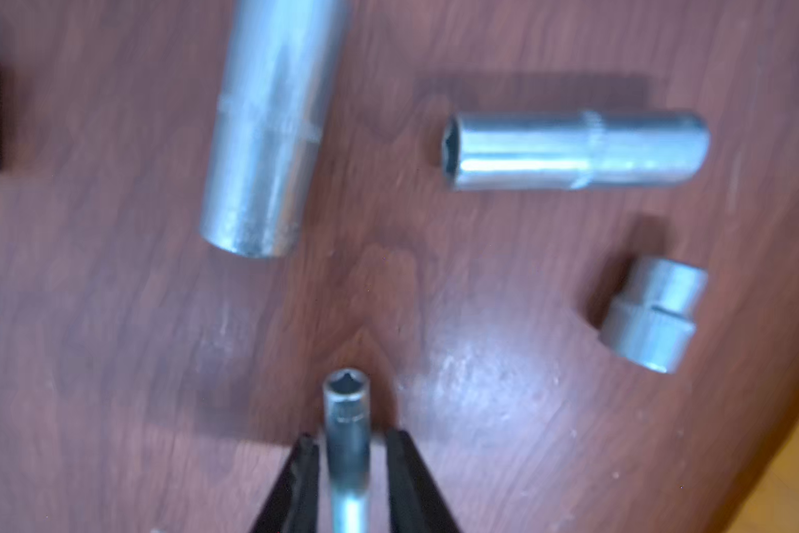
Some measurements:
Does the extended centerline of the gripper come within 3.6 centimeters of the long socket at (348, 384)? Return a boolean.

true

